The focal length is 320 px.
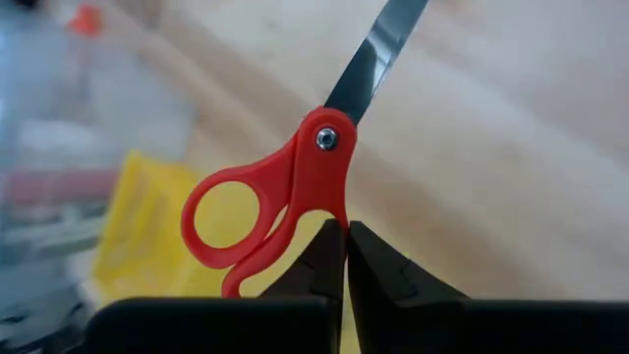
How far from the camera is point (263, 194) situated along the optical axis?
0.326ft

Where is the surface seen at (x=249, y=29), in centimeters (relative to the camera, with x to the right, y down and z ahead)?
(-5.7, -12.9, 27.7)

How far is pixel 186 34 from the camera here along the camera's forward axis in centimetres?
31.8

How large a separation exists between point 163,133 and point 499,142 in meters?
0.314

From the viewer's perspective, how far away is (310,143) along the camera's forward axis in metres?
0.093

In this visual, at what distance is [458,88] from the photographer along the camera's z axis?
19.5cm

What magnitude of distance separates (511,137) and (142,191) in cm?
29.9

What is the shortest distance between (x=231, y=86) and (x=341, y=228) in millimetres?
235

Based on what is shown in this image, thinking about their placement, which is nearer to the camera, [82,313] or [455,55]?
[455,55]

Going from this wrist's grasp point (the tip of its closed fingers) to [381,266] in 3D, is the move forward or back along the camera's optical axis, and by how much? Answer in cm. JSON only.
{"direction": "back", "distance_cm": 3.9}

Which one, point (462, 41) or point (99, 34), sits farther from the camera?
point (99, 34)

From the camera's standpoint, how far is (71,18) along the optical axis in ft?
1.421

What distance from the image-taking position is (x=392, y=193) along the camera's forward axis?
0.219 meters

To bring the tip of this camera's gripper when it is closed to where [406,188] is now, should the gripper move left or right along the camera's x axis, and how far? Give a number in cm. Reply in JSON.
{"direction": "right", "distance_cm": 5.1}

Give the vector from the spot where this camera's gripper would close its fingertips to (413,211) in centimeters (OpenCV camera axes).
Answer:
(5.5, 0.4, 10.3)

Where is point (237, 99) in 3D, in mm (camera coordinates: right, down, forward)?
(-70, -71, 288)

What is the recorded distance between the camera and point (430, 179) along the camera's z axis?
206 millimetres

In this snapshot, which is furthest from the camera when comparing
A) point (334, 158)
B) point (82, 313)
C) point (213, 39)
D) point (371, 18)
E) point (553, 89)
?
point (82, 313)

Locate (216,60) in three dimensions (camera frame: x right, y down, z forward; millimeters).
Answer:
(-92, -111, 299)

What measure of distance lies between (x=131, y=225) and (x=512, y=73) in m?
0.335

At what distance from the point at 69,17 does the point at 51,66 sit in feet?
0.244

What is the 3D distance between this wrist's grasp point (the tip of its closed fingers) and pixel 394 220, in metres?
0.119

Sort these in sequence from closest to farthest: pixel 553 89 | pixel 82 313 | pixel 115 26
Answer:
pixel 553 89
pixel 115 26
pixel 82 313

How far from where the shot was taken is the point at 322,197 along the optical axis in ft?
0.317

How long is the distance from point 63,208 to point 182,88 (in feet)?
0.516

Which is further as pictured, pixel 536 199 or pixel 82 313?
pixel 82 313

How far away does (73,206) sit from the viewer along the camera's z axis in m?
0.300
